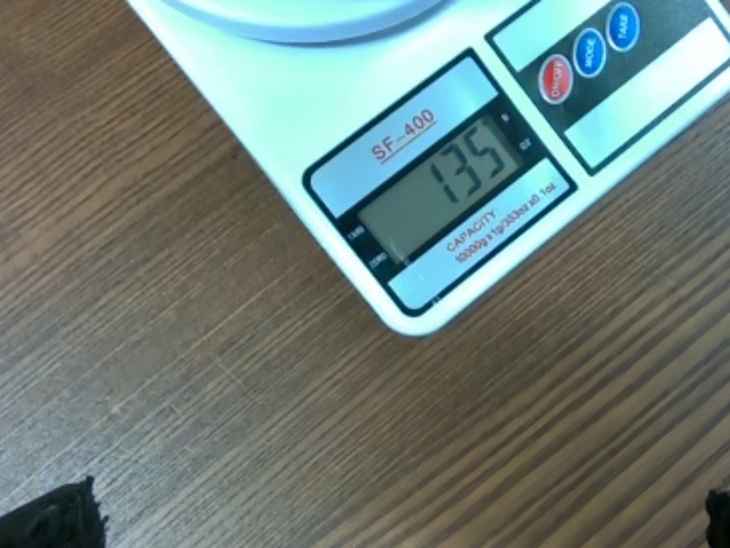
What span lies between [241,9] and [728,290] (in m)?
0.179

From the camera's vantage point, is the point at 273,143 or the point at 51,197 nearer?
the point at 273,143

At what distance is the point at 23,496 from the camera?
0.688 feet

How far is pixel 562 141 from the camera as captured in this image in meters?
0.201

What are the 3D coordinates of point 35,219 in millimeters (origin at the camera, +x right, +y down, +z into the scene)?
(-107, -18, 223)

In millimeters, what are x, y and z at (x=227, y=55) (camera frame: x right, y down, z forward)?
(-41, -66, 203)

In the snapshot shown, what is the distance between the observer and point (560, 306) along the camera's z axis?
212mm

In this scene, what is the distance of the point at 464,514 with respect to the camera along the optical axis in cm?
20.3

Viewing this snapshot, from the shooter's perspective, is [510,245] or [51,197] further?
[51,197]

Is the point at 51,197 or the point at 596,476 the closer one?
the point at 596,476

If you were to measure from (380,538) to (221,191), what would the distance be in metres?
0.124

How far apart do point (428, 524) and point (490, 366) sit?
5.4cm

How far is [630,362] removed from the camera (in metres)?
0.208

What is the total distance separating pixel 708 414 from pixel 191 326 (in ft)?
0.565

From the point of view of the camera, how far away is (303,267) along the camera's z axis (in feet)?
0.712

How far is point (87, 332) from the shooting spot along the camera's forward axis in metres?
0.217

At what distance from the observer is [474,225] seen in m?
0.198

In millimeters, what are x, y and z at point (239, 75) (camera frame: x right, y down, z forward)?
(-37, -60, 202)

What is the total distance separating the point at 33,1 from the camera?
0.235m

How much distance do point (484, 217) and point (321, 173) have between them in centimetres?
5.1

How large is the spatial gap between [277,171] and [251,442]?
0.280ft
